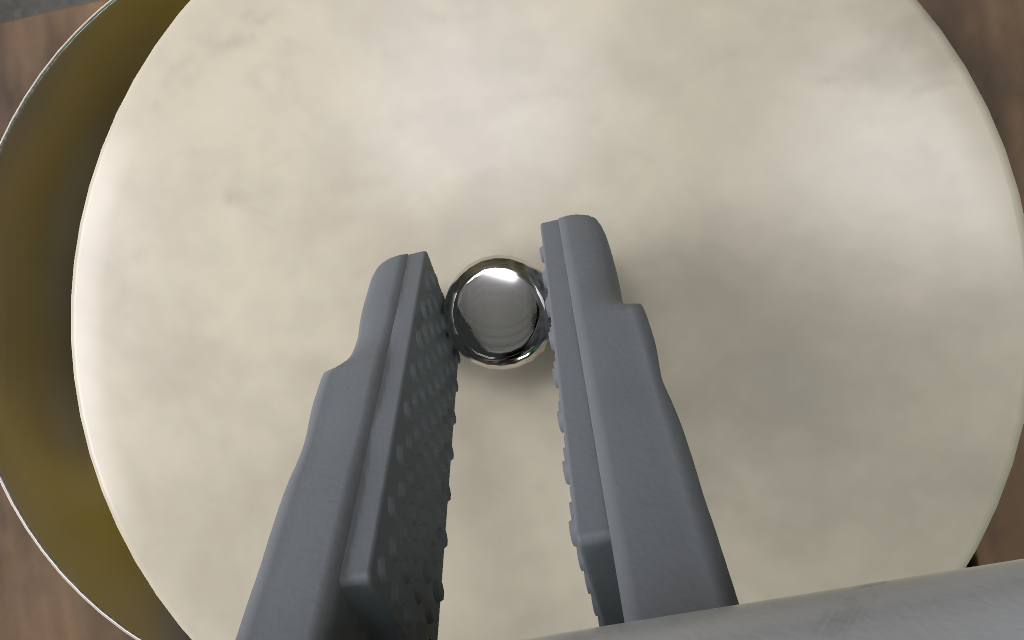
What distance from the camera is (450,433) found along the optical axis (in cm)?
11.6

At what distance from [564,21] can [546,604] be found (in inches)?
4.62

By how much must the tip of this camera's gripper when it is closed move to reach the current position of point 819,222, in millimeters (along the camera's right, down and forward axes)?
(62, -4, -12)

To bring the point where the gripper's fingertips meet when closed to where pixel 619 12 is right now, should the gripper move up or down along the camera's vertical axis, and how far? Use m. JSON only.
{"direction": "up", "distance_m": 0.046}

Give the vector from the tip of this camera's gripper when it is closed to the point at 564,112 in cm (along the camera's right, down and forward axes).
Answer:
(1.4, -2.7, -0.6)

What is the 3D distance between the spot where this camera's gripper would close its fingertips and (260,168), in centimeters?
5.4

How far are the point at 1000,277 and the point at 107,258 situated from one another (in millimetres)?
182

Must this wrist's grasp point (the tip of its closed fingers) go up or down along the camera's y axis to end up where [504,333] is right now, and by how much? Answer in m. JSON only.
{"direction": "down", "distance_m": 0.018}

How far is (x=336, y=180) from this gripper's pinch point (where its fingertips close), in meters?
0.037

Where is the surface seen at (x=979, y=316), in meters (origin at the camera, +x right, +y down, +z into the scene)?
(0.088, -0.001, 0.131)

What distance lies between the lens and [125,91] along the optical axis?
0.212 metres

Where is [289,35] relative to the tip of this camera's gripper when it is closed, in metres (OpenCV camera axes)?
(-0.044, -0.046, 0.003)

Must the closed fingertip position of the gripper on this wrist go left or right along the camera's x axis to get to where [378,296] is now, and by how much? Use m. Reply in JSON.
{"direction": "left", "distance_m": 0.019}

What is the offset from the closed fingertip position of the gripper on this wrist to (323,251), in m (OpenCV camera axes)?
(-0.036, 0.001, 0.000)

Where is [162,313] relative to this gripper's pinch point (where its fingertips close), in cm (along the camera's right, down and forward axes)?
(-7.3, 1.4, 0.6)

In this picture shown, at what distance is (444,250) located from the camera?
142 mm

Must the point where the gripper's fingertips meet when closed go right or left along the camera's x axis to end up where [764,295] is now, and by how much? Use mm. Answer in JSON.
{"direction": "right", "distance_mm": 52}

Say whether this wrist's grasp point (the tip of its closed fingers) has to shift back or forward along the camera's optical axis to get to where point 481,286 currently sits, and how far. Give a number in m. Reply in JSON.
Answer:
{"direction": "back", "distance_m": 0.020}

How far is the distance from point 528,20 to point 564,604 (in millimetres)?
118

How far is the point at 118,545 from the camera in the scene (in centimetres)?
20.4
